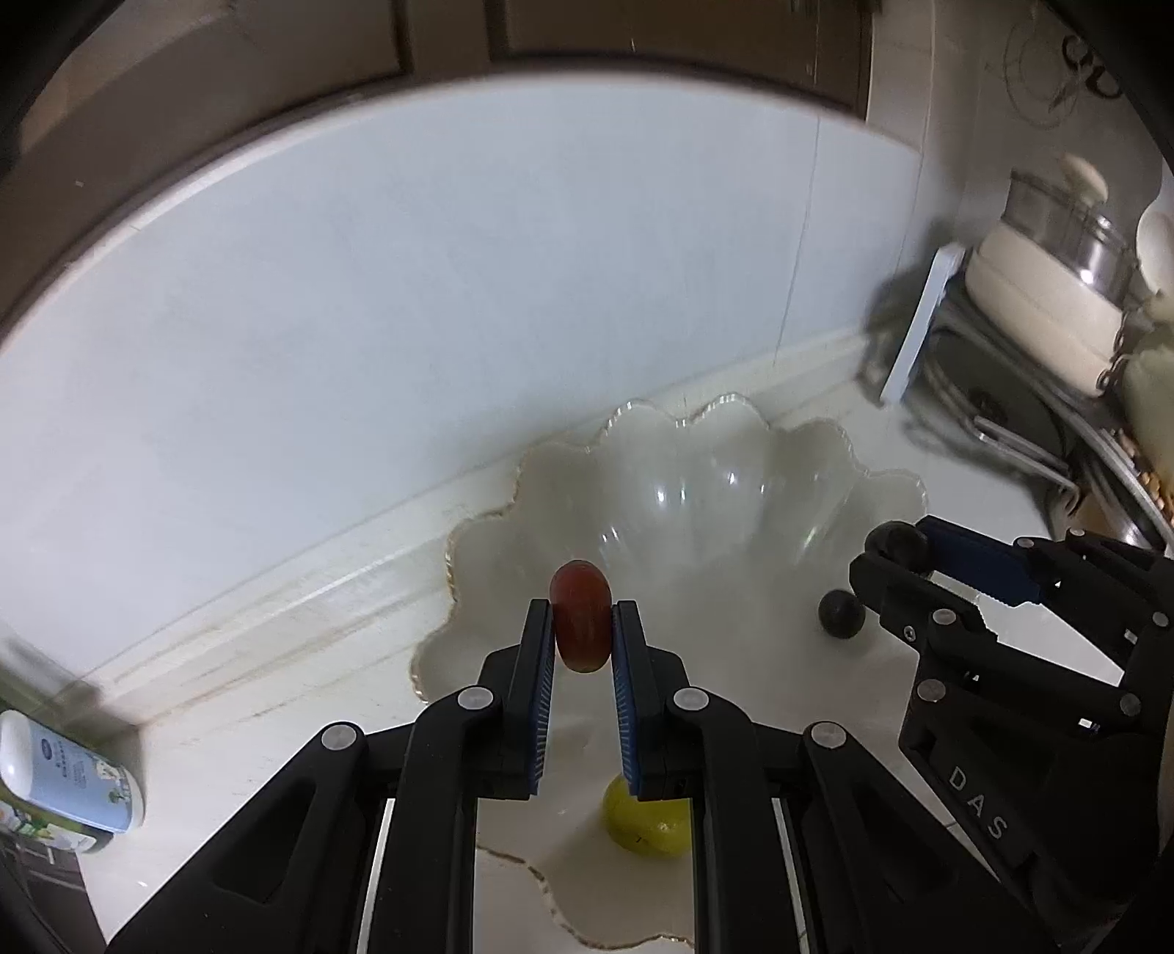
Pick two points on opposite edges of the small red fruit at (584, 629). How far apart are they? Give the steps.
Actual span ≈ 3.3 cm
Endpoints: (575, 560), (590, 672)
Span in pixels = √((590 - 575)² + (672 - 560)²) = 113 px
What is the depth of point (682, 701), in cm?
7.8
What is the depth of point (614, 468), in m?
0.25
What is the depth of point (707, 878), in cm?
4.4
